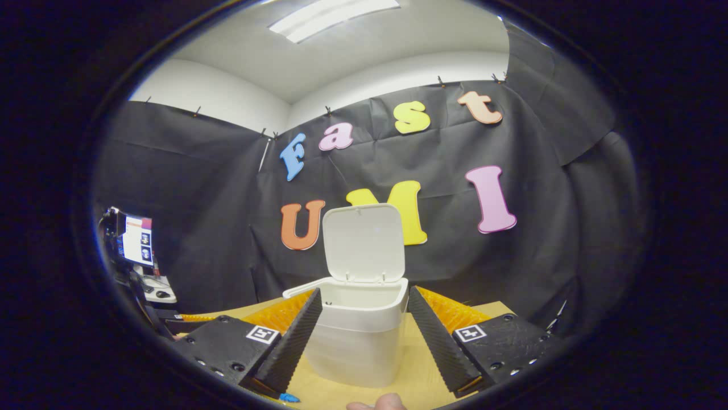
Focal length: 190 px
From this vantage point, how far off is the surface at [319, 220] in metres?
0.900 m
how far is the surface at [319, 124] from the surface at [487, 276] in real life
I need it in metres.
1.367 m
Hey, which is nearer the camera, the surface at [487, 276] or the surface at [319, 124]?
the surface at [487, 276]
